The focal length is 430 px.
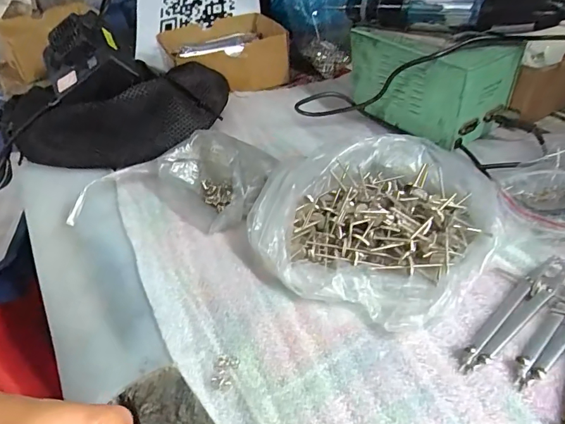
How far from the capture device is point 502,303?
0.314 metres

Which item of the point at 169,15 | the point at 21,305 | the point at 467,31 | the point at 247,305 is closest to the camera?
the point at 247,305

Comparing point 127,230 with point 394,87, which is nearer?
point 127,230

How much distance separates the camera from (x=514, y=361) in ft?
0.912

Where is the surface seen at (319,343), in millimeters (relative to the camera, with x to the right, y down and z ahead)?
(25, 89, 296)

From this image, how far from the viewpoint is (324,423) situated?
0.839 ft

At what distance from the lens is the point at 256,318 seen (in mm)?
313

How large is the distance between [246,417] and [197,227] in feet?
0.606

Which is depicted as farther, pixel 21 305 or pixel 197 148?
pixel 21 305

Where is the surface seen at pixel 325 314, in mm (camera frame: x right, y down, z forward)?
(31, 75, 315)

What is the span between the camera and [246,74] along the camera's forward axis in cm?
59.8

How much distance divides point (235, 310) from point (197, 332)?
31 millimetres

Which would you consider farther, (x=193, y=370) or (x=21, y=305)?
(x=21, y=305)

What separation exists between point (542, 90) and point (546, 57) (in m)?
0.059

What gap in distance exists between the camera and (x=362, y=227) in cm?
35.9

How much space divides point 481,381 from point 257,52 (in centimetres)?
47.7

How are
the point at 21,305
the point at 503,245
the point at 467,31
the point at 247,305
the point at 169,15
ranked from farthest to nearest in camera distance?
the point at 169,15
the point at 21,305
the point at 467,31
the point at 503,245
the point at 247,305

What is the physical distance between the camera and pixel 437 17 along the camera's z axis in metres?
0.449

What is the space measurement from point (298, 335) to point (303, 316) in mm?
16

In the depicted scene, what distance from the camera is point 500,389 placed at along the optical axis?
267mm

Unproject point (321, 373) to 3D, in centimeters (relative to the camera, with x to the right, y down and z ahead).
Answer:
(2.5, 10.3, 27.9)

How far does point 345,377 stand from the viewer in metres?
0.276

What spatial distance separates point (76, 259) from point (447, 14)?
429 millimetres
